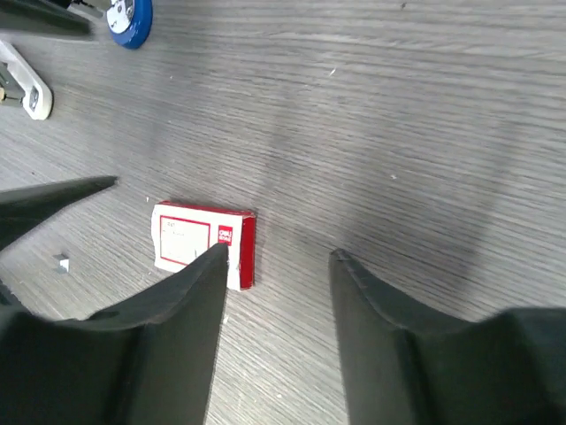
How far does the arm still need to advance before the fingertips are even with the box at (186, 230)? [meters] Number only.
0.033
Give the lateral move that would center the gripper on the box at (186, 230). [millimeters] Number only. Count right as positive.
-52
